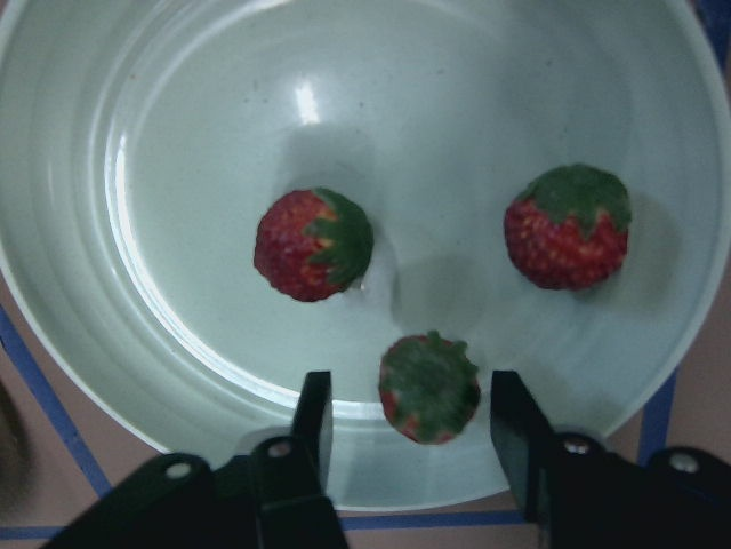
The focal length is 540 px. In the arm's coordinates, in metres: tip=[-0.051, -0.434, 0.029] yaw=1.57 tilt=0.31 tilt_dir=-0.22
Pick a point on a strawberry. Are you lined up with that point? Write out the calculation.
Strawberry: pixel (567, 223)
Where the gripper would land: (413, 402)
Gap right in the picture ≈ 0.037 m
Gap up in the picture ≈ 0.057 m
Picture right, in the arm's axes = (cos(yaw), sin(yaw)) = (cos(1.57), sin(1.57)) = (0.001, 1.000)
Picture up, in the arm's axes = (-sin(yaw), cos(yaw)) = (-1.000, 0.001)
Move = gap right · picture right + gap up · picture up = 0.037 · (0.001, 1.000) + 0.057 · (-1.000, 0.001) = (-0.057, 0.037) m
Goal = tip + move = (-0.051, -0.434) + (-0.057, 0.037) = (-0.108, -0.397) m
Length of the move = √((-0.057)² + 0.037²) = 0.068 m
Lined up (within 0.02 m)? 0.068 ≥ 0.02, so no
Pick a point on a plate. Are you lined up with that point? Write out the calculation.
Plate: pixel (158, 120)
Where the gripper would land: (413, 402)
Gap right in the picture ≈ -0.069 m
Gap up in the picture ≈ 0.078 m
Picture right, in the arm's axes = (cos(yaw), sin(yaw)) = (cos(1.57), sin(1.57)) = (0.001, 1.000)
Picture up, in the arm's axes = (-sin(yaw), cos(yaw)) = (-1.000, 0.001)
Move = gap right · picture right + gap up · picture up = -0.069 · (0.001, 1.000) + 0.078 · (-1.000, 0.001) = (-0.078, -0.069) m
Goal = tip + move = (-0.051, -0.434) + (-0.078, -0.069) = (-0.129, -0.503) m
Length of the move = √((-0.078)² + (-0.069)²) = 0.104 m
Lined up (within 0.02 m)? 0.104 ≥ 0.02, so no
